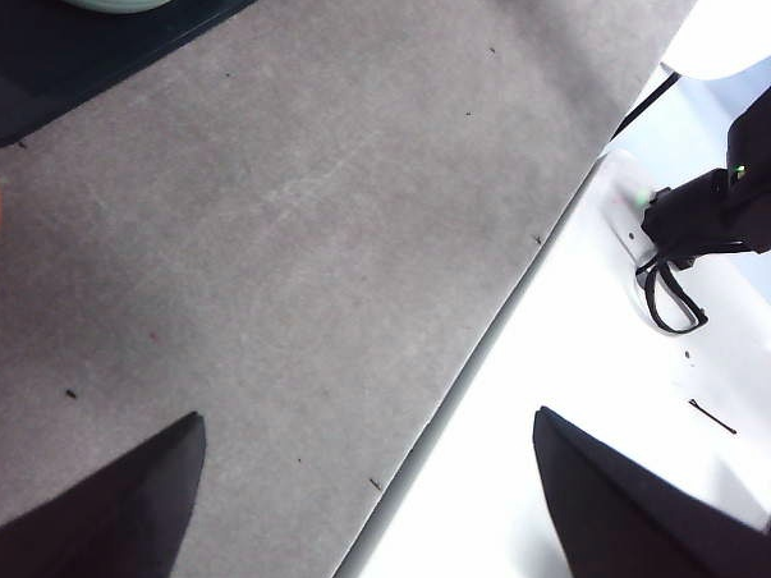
Measure the sideways offset of the bowl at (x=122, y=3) from the jaws. Report lengths in cm. A rough figure will do. Tell me briefly.

Probably 13 cm to the left.

Say the move that gets the fingers lined up with the dark tray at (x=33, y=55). Report lengths in cm. A rough figure will do. Tell me briefly.

About 17 cm to the left and 8 cm up.

Do the fingers need to come up or go down in the wrist cam's view to aim at the bowl? Tell me briefly.

That's a move up.

